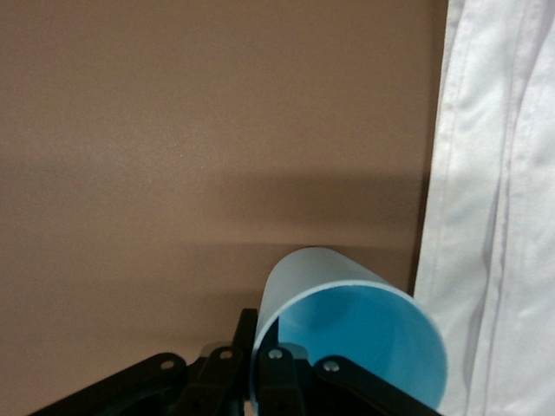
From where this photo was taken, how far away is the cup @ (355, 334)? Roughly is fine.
20 cm
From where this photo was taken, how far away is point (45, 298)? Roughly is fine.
20 cm
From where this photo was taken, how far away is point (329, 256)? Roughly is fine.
18 cm
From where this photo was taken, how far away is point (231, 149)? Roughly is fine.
20 cm
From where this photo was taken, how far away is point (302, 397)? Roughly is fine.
9 cm
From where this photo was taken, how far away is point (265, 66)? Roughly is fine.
19 cm
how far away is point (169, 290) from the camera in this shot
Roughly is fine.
20 cm
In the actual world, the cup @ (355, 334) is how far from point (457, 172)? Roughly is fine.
11 cm
